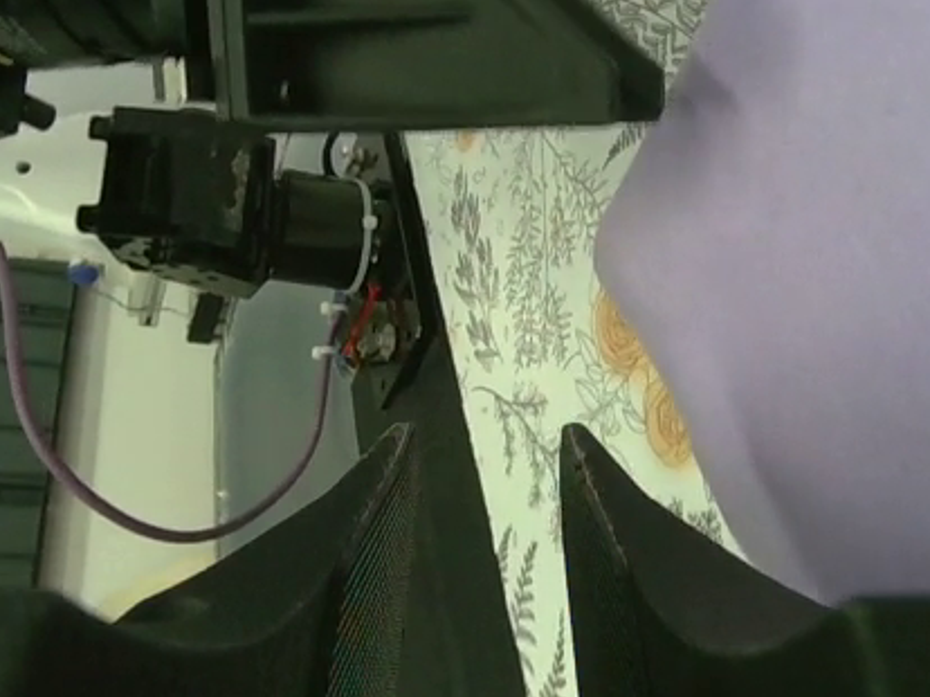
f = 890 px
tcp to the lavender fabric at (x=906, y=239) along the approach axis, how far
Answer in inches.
1.2
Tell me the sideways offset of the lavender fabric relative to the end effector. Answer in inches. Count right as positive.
+2.9
